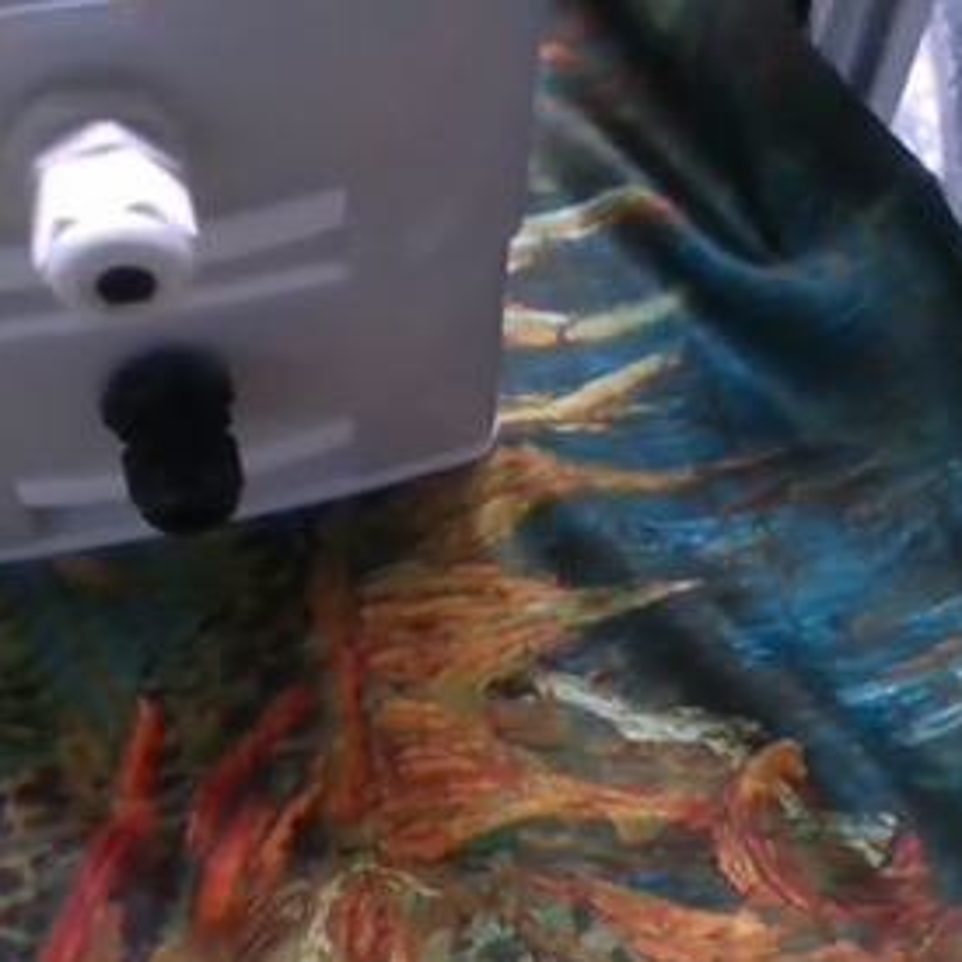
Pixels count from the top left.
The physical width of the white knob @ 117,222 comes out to 2.6 cm.
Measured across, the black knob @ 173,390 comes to 2.3 cm.
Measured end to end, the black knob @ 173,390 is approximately 4.1 cm.
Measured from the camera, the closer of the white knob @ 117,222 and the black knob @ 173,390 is the white knob.
